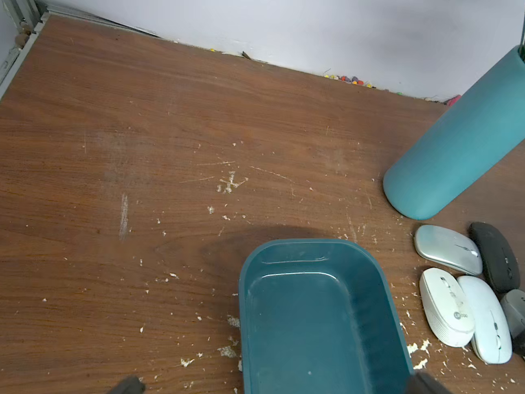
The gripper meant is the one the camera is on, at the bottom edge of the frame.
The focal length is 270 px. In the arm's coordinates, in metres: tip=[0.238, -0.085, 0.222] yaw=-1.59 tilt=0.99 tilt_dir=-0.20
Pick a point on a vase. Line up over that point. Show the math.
Vase: pixel (509, 100)
Where the gripper would land: (215, 392)
Gap right in the image ≈ 0.253 m
Gap up in the image ≈ 0.242 m
Image right, in the arm's axes = (cos(yaw), sin(yaw)) = (cos(-1.59), sin(-1.59)) = (-0.019, -1.000)
Image up, in the arm's axes = (-sin(yaw), cos(yaw)) = (1.000, -0.019)
Move = gap right × image right + gap up × image up = 0.253 × (-0.019, -1.000) + 0.242 × (1.000, -0.019) = (0.237, -0.258) m
Target = tip + move = (0.238, -0.085) + (0.237, -0.258) = (0.475, -0.343) m
Distance to move = √(0.237² + (-0.258)²) = 0.350 m
Lined up already (within 0.02 m)? 0.350 ≥ 0.02, so no
